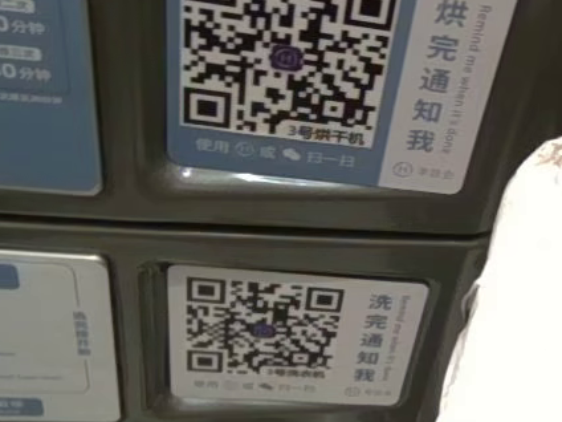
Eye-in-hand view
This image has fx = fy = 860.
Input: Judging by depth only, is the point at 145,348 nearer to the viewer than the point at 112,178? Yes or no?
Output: no
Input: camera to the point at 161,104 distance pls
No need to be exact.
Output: 11 in
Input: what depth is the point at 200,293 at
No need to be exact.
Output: 14 in
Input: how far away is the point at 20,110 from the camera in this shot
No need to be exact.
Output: 11 in
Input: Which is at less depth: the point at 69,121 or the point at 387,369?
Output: the point at 69,121
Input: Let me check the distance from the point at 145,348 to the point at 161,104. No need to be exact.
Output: 5 in
